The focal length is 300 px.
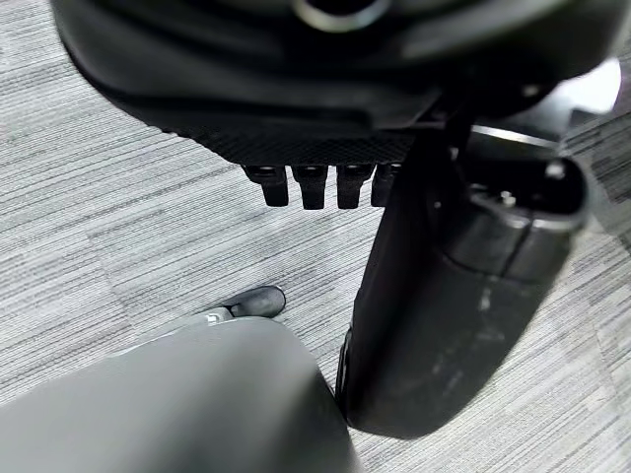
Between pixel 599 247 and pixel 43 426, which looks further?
pixel 599 247

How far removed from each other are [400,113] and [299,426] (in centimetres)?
8.9

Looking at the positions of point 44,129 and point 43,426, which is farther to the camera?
point 44,129

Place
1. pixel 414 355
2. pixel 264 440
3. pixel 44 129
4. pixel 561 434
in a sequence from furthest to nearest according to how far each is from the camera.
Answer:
pixel 561 434
pixel 44 129
pixel 264 440
pixel 414 355

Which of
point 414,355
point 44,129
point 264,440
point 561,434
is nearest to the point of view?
point 414,355

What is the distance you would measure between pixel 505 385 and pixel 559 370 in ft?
0.540

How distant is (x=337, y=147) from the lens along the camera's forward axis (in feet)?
0.244

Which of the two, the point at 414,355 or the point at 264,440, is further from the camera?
the point at 264,440

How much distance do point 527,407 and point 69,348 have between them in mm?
982

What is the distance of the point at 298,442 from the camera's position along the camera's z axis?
0.086 meters

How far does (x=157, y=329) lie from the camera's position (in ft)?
1.845

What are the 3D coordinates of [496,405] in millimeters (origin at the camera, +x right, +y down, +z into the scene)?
(389, 373, 708)

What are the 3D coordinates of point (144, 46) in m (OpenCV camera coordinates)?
(-0.028, -0.030, 0.046)

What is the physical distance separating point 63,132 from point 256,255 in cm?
41.3

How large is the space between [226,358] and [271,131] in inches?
3.49

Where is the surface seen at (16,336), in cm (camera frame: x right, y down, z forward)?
(-54.4, 15.5, 50.9)

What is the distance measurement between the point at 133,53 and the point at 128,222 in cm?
62.3

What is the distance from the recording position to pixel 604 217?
2.692 feet

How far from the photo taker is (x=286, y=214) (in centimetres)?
63.2

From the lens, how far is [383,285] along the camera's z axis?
0.064 metres

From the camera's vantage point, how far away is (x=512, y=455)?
709mm

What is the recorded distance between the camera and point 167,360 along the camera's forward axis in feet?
0.388

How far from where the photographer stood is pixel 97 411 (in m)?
0.096
